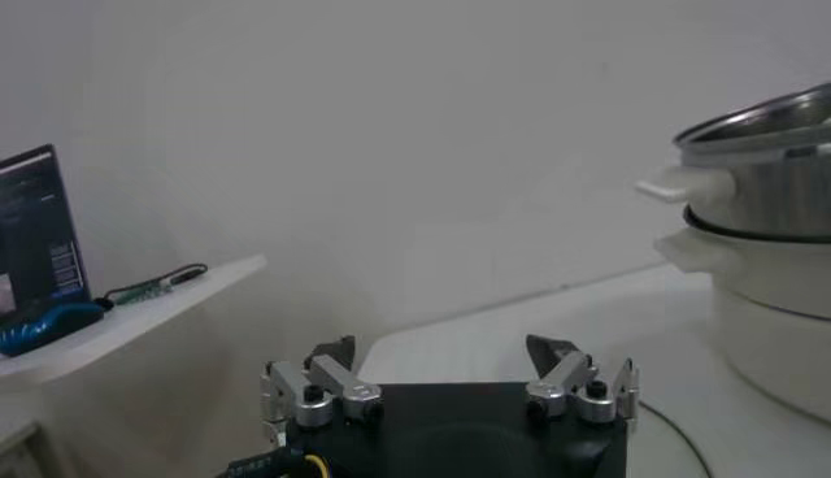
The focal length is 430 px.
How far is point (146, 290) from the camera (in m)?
0.577
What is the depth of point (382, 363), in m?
0.644
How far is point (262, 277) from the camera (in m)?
0.777
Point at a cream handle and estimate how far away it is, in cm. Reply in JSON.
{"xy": [682, 183], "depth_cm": 32.5}
